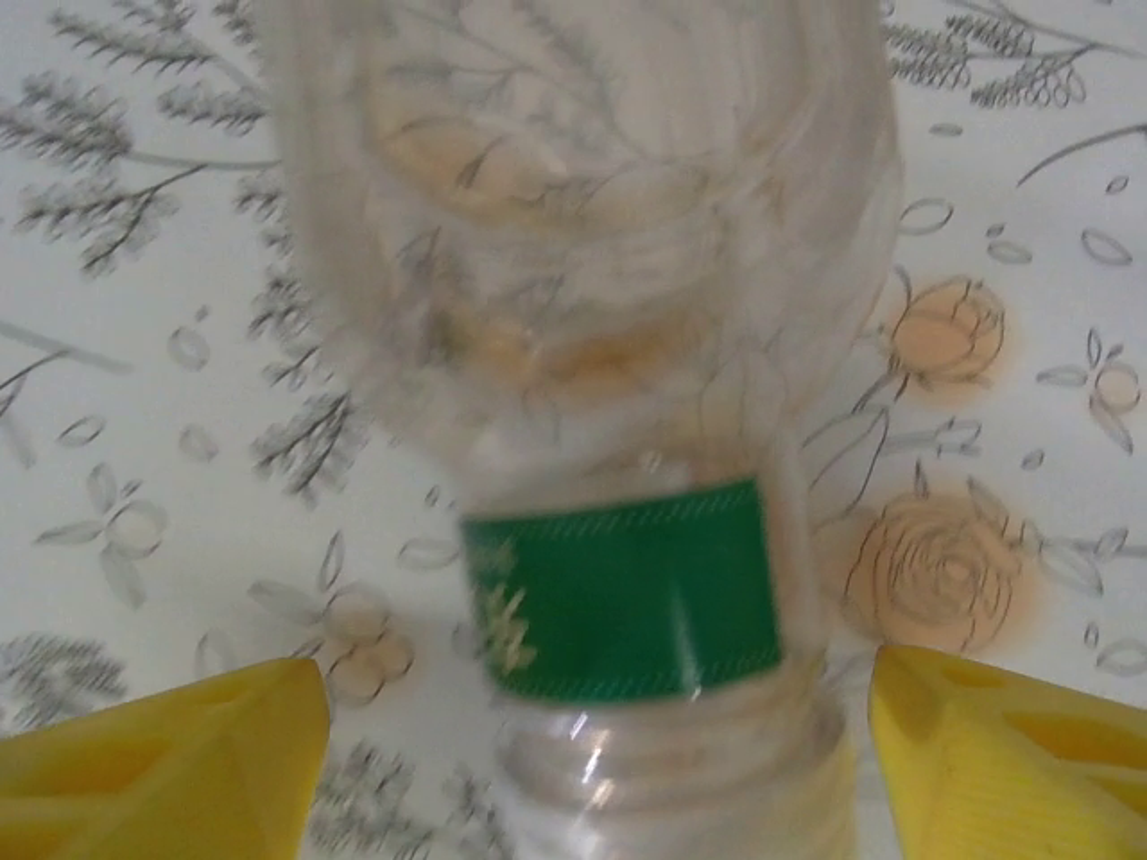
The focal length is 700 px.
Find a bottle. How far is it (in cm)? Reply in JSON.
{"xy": [595, 224], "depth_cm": 11.1}
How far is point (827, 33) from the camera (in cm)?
11.4
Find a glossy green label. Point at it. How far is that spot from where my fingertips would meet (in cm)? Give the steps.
Where the fingertips would meet: at (593, 686), depth ≈ 9.4 cm
Glossy green label: at (622, 601), depth ≈ 6.5 cm
Forward = object depth - fingertip depth = 6.5 - 9.4 = -2.9 cm
Right of the fingertips ≈ 0.2 cm
Down from the fingertips ≈ -1.9 cm
Total distance = √(forward² + right² + down²) = √((-2.9)² + 0.2² + (-1.9)²) = 3.5 cm
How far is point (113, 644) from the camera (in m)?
0.107
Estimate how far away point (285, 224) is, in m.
0.112
